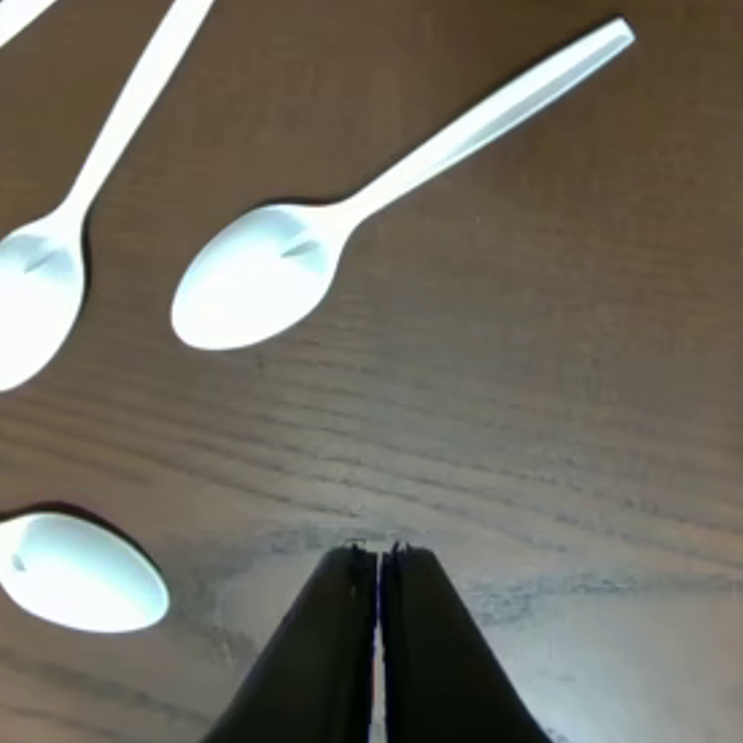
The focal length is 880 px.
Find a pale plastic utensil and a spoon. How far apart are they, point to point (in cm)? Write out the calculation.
Pale plastic utensil: pixel (28, 294), depth ~ 28.9 cm
Spoon: pixel (262, 270), depth ~ 27.8 cm
Offset in the image plane ~ 7.9 cm
Depth offset = 28.9 - 27.8 = 1.1 cm
Distance = sqrt(offset in the image plane**2 + depth offset**2) = sqrt(7.9**2 + 1.1**2) = 8.0 cm
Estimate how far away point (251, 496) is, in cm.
28.5
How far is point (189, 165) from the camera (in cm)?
28.2
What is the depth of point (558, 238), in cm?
26.8
